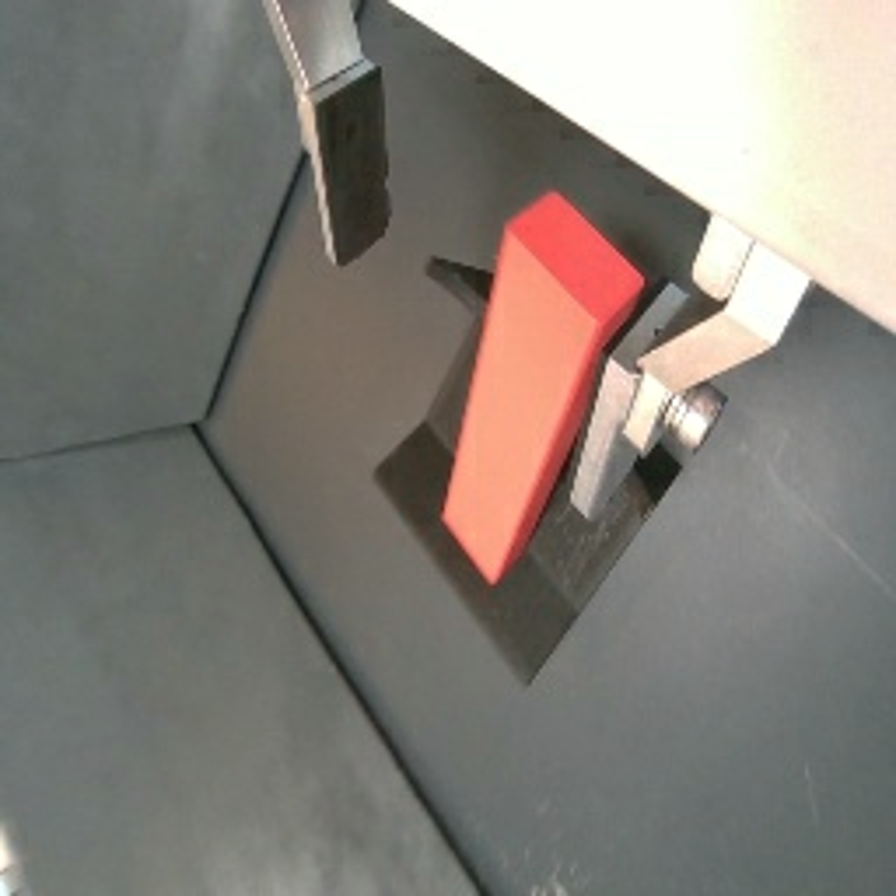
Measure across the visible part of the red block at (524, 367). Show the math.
Actual size ~ 14.9 cm
Edge pixels: (452, 530), (587, 227)
Size in pixels = sqrt((587 - 452)**2 + (530 - 227)**2) = 332 px
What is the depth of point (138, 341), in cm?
40.0
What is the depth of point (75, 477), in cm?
42.6
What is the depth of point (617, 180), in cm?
26.5
